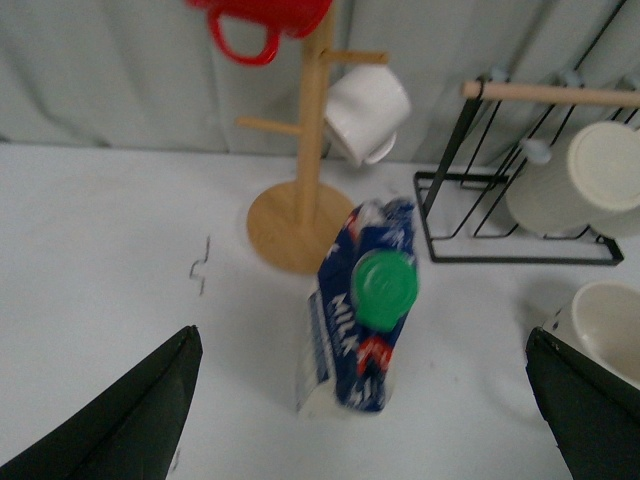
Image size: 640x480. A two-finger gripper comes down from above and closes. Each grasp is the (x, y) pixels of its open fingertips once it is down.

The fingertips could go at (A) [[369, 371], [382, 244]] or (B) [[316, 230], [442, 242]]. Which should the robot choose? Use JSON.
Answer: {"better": "B", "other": "finger_hits_object"}

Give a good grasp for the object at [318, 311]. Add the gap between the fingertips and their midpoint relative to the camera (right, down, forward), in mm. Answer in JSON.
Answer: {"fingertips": [[311, 265], [443, 277]], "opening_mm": 71, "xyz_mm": [31, 13, 213]}

